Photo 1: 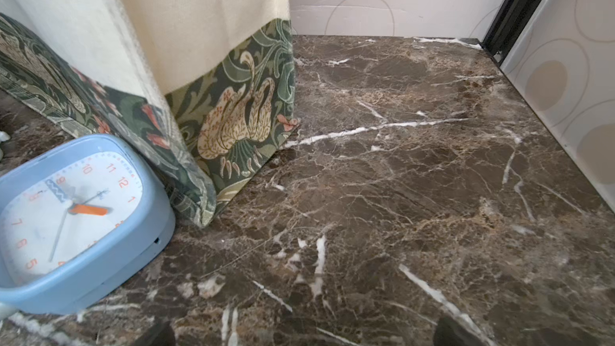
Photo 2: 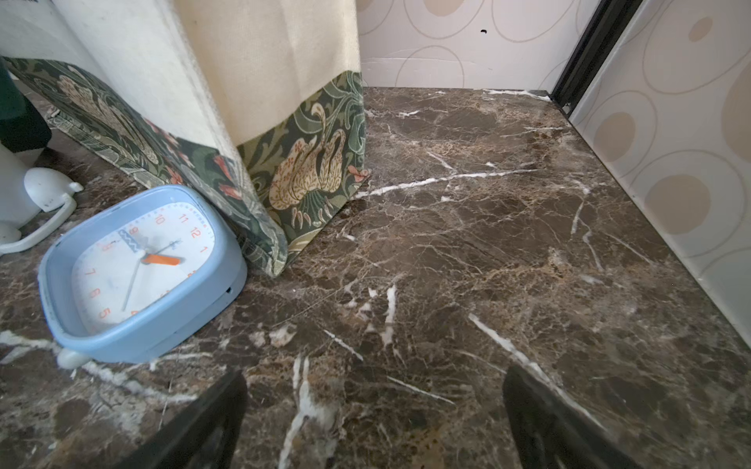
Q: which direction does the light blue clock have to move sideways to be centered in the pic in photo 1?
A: Right.
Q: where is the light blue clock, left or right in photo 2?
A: Left.
